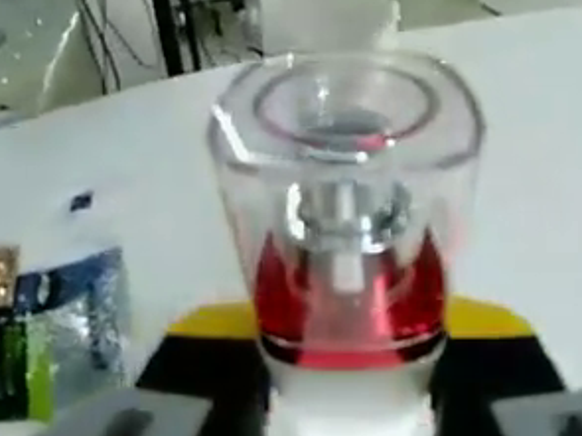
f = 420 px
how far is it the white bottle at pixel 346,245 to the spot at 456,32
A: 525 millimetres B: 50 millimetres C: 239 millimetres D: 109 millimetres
A
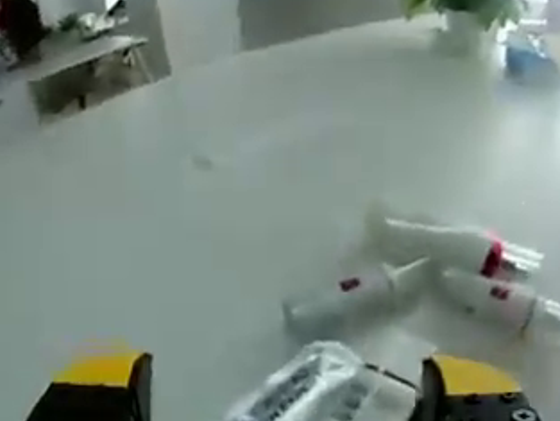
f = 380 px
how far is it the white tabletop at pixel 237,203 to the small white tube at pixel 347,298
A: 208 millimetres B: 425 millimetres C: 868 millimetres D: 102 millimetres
A
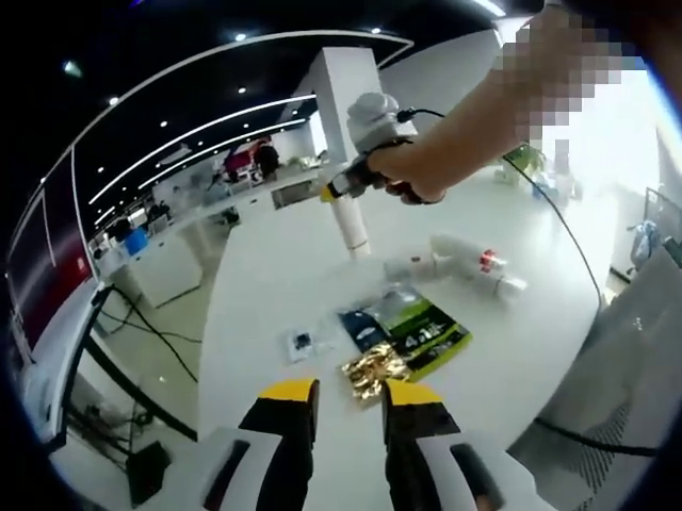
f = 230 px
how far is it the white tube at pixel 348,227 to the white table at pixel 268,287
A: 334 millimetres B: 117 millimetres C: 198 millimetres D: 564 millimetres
C
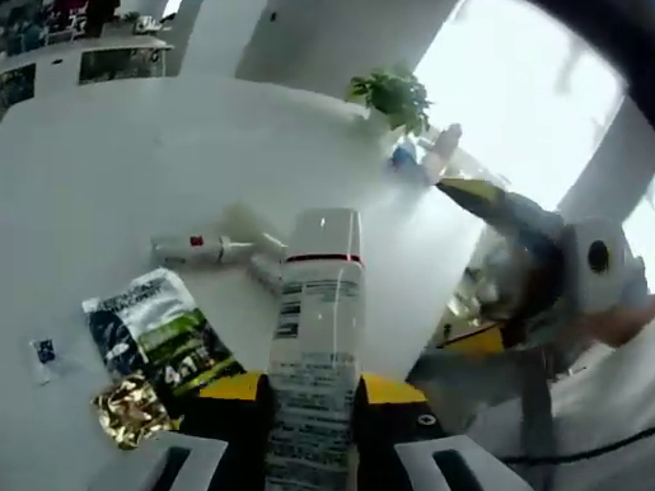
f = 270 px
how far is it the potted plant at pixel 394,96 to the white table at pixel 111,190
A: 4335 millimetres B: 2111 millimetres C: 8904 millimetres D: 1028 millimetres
D
